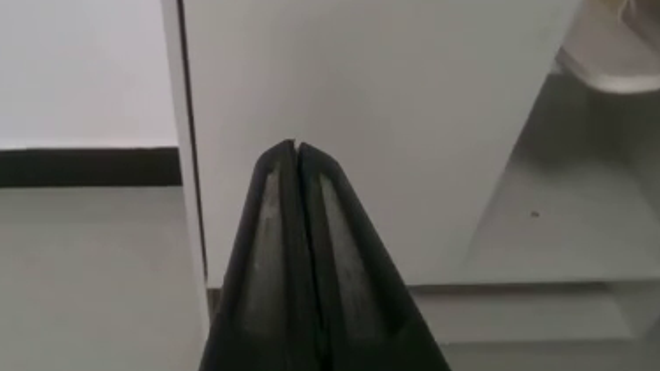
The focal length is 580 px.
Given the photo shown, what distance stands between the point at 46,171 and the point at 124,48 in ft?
0.77

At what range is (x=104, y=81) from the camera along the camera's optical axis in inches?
26.83

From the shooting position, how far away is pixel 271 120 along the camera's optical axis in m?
0.40

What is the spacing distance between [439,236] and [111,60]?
1.391ft

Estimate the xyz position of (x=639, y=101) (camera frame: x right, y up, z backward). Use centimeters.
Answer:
(34.2, 9.5, -70.4)

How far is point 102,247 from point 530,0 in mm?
588

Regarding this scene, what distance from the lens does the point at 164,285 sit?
0.71 m

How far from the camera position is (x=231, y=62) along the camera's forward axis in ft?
1.19

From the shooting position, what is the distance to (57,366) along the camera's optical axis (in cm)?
62.3

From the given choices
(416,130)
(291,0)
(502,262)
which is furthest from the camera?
(502,262)

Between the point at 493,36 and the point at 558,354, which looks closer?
the point at 493,36

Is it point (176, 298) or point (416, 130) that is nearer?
point (416, 130)

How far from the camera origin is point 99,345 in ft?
2.12

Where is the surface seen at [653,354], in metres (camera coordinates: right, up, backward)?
(0.373, -0.198, -0.736)

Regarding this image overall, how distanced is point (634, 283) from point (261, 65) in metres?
0.55

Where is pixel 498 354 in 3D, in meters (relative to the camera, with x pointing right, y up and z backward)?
(0.192, -0.197, -0.709)

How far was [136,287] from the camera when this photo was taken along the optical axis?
0.70 metres

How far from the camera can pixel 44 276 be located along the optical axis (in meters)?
0.70

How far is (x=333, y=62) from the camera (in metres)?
0.38

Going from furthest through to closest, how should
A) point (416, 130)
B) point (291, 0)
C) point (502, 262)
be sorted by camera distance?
point (502, 262), point (416, 130), point (291, 0)

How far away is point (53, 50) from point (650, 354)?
785 millimetres

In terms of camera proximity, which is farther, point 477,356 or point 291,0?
point 477,356

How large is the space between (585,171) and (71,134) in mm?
637
